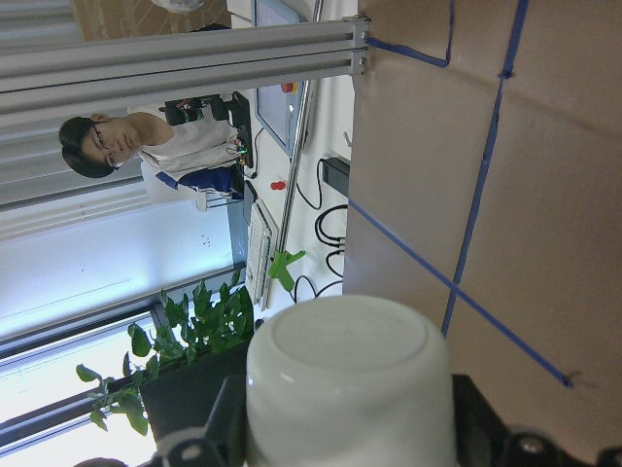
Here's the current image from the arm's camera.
Operator: Please tell me the depth of the spot at x=292, y=450 as seen from the camera.
Robot: The depth is 11.0 cm.
Operator: Find out if the spot at x=584, y=20 is farther than 70 cm from the camera
Write 1 for yes and 0 for no.
Robot: 0
Operator: What's the distance from my viewpoint to the spot at x=543, y=108?
Robot: About 38.9 cm from the camera.
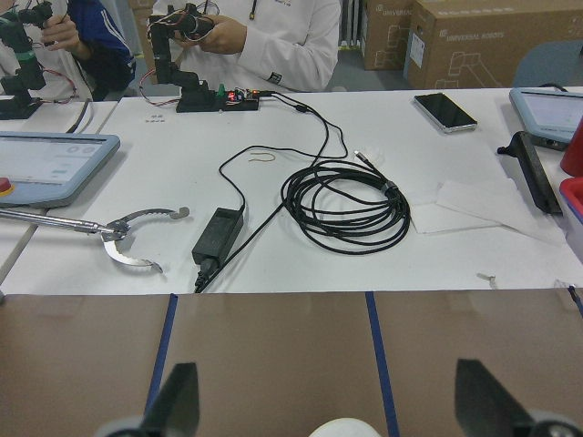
Operator: Please tell me the depth of the spot at x=65, y=171 as seen from the camera.
Robot: The depth is 78.9 cm.
Operator: Find out if the spot at x=322, y=45 is farther than 200 cm from the camera
Write 1 for yes and 0 for no.
Robot: 0
Operator: What's the distance from my viewpoint to the spot at x=318, y=22?
Robot: About 126.8 cm from the camera.
